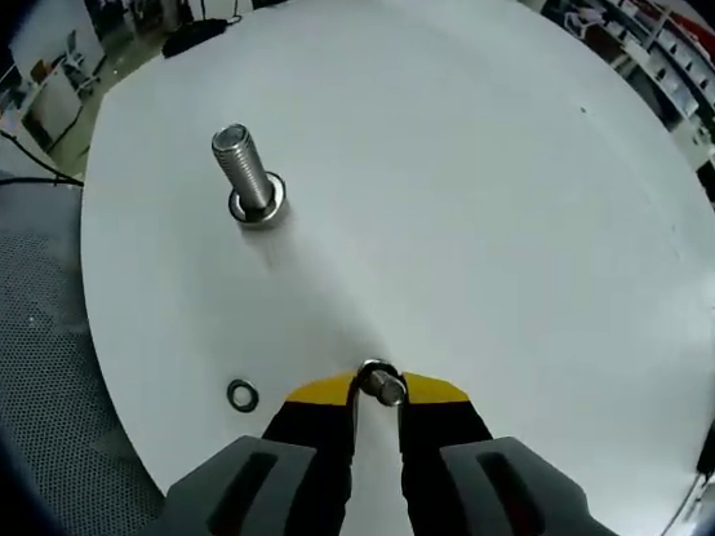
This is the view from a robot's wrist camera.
> I want to know how far point (558, 193) is from the camera.
a) 63 millimeters b) 107 millimeters c) 37 millimeters d) 182 millimeters
d) 182 millimeters
> what is distance of point (171, 277) to the camera
a) 149 millimeters b) 292 millimeters
a) 149 millimeters
> Is point (341, 333) less than 90 millimeters from the camera?
a) Yes b) No
b) No
> Find the depth of point (599, 249).
a) 90 millimeters b) 167 millimeters
b) 167 millimeters
> Which one's nearer, point (305, 39) or point (209, 177)?
a) point (209, 177) b) point (305, 39)
a) point (209, 177)
> How far does point (209, 177) sit from point (171, 277)?
a) 77 millimeters b) 38 millimeters c) 9 millimeters d) 19 millimeters
a) 77 millimeters
